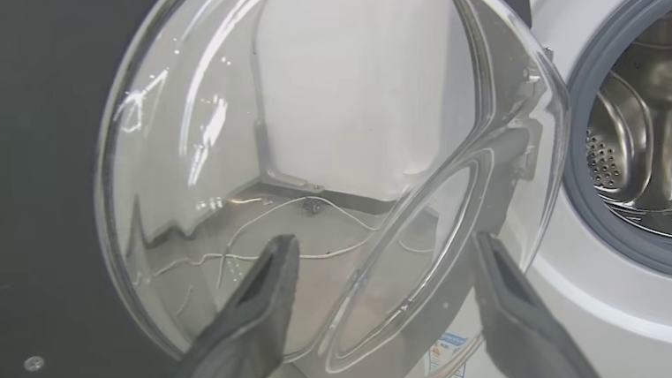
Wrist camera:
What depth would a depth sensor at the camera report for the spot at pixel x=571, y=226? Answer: 19.4 in.
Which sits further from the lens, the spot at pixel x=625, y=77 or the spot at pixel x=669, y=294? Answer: The spot at pixel x=625, y=77.
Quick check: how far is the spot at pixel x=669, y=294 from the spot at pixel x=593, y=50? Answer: 11.8 in.
